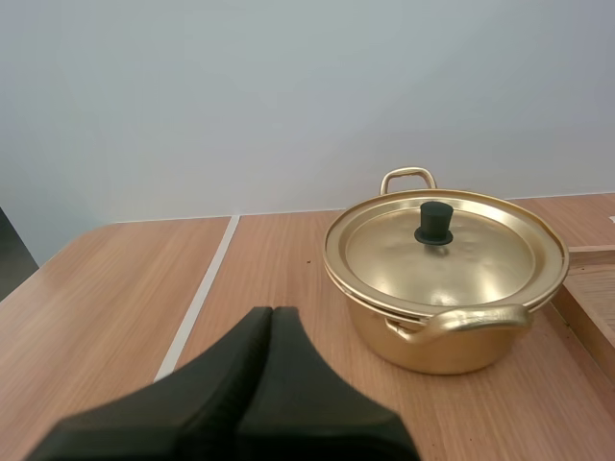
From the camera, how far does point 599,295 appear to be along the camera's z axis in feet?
0.997

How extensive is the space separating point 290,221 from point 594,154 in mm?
378

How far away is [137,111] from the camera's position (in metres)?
0.445

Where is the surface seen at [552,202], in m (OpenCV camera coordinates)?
(0.296, -0.034, 0.462)

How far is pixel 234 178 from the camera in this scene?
19.10 inches

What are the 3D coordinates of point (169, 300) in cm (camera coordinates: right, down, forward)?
(-14.2, 7.0, 36.7)

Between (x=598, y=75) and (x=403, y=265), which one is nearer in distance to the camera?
(x=403, y=265)

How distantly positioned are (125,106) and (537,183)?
0.515 m

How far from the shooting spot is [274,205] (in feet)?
1.649

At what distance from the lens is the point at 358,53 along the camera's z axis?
0.400 m

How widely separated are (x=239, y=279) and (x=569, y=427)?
290mm

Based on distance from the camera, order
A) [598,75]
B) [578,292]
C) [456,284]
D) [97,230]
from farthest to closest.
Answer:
[97,230] → [598,75] → [578,292] → [456,284]

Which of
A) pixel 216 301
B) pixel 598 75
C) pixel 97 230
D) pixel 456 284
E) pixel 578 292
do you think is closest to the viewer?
pixel 456 284

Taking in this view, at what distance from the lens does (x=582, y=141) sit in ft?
1.438

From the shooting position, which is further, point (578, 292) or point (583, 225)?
point (583, 225)

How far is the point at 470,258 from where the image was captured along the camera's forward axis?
0.254m

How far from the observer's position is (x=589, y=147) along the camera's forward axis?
44.1 cm

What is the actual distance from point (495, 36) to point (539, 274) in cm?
27.8

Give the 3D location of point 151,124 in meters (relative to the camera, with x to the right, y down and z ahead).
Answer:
(-0.198, -0.128, 0.452)

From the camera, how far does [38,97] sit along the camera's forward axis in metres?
0.440

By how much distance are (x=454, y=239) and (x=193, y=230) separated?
0.338 metres

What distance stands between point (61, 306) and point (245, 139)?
0.268m

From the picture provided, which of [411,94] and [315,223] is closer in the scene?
[411,94]
